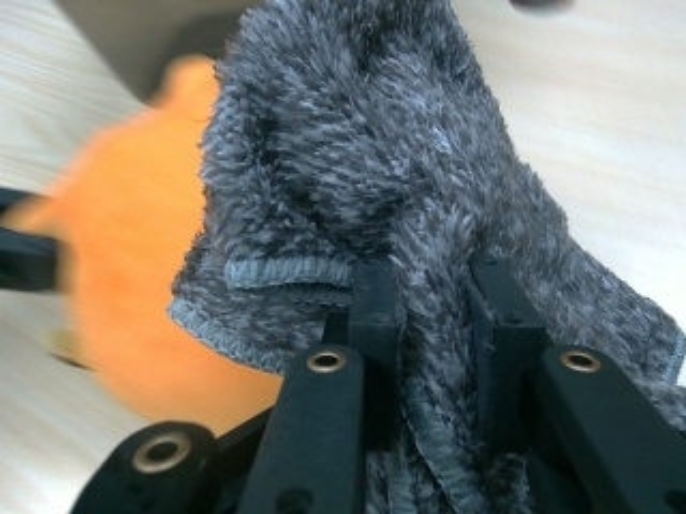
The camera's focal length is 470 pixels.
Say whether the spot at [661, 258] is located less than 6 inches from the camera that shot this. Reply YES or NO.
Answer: NO.
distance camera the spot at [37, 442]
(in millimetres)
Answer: From the lens, the spot at [37, 442] is about 222 millimetres away.
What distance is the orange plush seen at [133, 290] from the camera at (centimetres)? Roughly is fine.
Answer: Seen from the camera, the orange plush seen at [133, 290] lies at a depth of 16 centimetres.
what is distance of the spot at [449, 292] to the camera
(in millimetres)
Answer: Relative to the camera, the spot at [449, 292] sits at a depth of 88 millimetres.
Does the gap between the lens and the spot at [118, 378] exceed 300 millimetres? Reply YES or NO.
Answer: NO.
